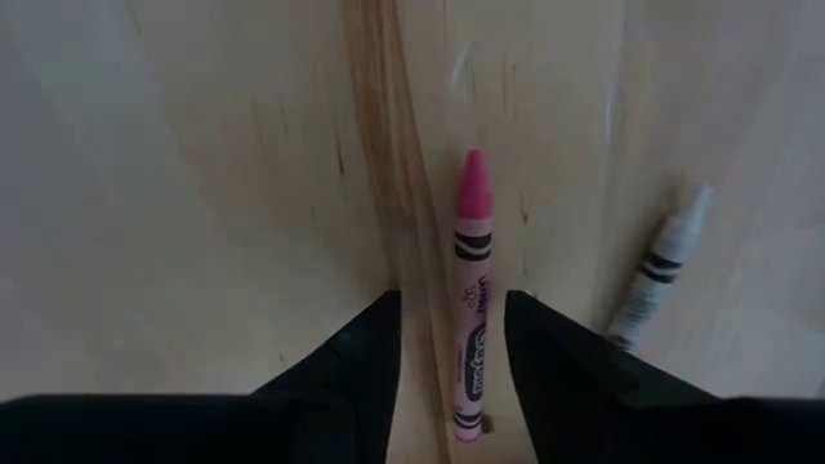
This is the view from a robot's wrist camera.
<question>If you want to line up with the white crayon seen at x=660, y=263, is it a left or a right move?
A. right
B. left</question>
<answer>A</answer>
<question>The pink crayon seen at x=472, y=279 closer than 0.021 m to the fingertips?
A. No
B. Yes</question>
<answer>B</answer>
